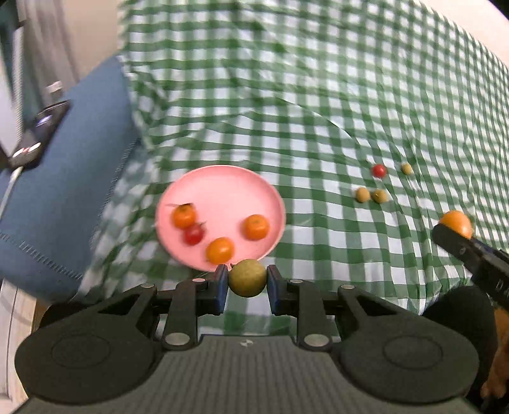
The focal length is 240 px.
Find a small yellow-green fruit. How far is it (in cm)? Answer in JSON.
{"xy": [247, 277], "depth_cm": 12.9}
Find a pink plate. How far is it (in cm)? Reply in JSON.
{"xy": [223, 188], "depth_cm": 40.7}
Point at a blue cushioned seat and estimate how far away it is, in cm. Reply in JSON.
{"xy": [64, 178], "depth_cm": 24.7}
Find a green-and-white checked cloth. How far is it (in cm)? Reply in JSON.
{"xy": [318, 96], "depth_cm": 55.2}
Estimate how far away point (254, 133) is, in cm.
51.1
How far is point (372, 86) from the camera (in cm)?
54.2
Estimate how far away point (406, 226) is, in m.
0.38
